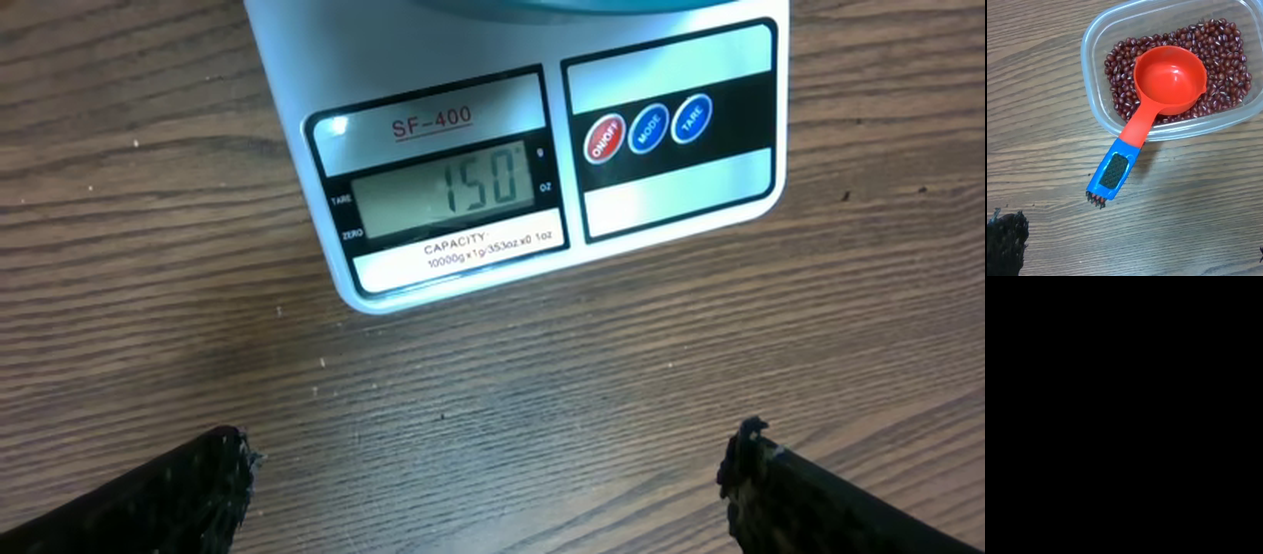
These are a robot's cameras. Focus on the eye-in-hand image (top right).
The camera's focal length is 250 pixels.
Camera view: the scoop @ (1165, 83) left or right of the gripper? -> right
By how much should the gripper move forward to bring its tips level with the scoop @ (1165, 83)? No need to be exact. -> 0.17 m
